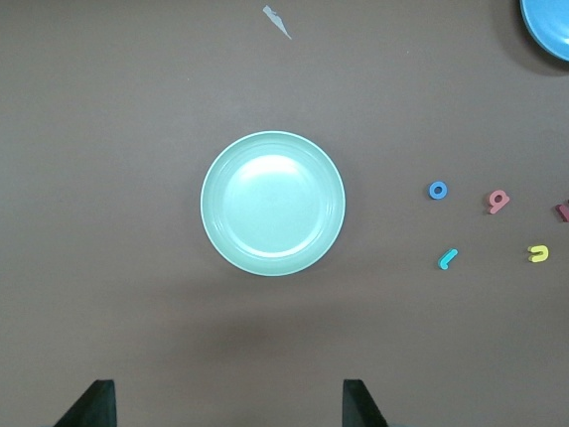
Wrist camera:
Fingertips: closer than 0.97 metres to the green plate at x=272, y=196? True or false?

true

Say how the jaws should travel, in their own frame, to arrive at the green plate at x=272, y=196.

right 0.035 metres; up 0.094 metres; forward 0.390 metres

